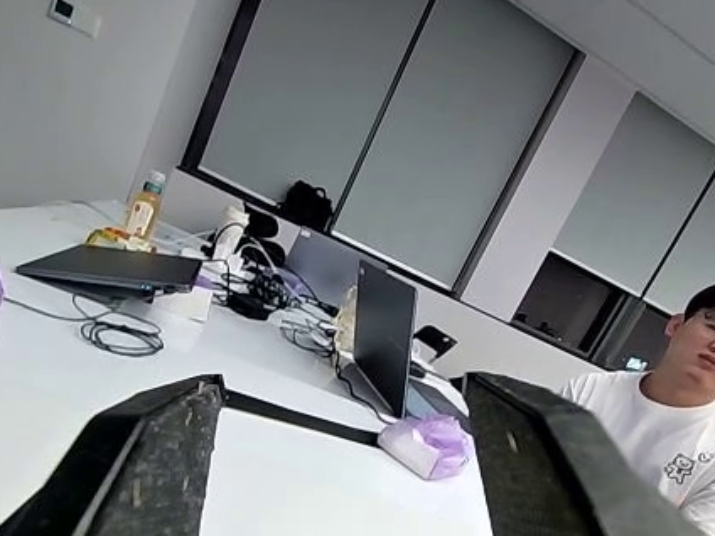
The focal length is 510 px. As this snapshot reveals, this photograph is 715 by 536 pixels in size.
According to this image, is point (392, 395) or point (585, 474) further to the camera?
point (392, 395)

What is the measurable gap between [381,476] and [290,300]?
87.6 cm

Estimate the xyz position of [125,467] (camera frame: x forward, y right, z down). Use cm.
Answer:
(6.0, -2.9, 2.5)

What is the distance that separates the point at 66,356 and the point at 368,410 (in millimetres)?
482

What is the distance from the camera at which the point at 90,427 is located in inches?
2.65

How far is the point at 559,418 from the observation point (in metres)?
0.070

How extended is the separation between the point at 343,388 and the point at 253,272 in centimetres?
61.0

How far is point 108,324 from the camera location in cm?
66.4

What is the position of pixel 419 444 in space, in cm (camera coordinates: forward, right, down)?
(66.9, 8.4, 23.8)

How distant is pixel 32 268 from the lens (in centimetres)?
72.1

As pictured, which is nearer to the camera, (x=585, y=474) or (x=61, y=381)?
(x=585, y=474)

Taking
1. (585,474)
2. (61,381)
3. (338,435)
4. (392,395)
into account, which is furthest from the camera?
(392,395)

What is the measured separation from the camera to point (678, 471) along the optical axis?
1094 millimetres

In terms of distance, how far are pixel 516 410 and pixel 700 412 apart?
132.2 cm

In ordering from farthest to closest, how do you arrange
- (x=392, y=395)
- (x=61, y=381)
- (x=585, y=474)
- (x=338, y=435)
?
(x=392, y=395)
(x=338, y=435)
(x=61, y=381)
(x=585, y=474)

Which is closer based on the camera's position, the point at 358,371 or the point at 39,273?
the point at 39,273

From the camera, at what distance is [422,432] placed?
2.248 feet

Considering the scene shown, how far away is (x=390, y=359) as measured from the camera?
921 millimetres

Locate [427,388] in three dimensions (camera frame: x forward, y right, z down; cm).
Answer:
(117.9, 16.5, 28.3)

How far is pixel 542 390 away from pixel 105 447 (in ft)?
0.214

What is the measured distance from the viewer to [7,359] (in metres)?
0.465

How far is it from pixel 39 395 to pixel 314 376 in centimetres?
51.6

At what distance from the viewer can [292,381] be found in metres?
0.801
